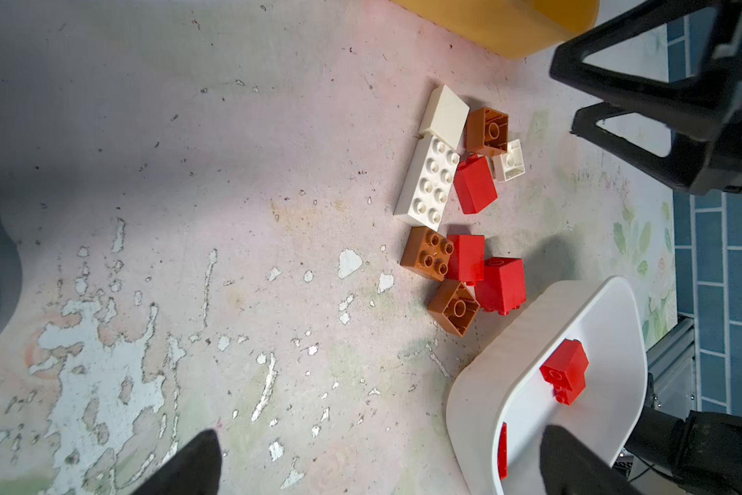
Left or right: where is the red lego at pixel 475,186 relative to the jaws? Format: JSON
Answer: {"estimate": "right"}
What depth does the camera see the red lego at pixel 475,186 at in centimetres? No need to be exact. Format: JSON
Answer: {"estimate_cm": 29}
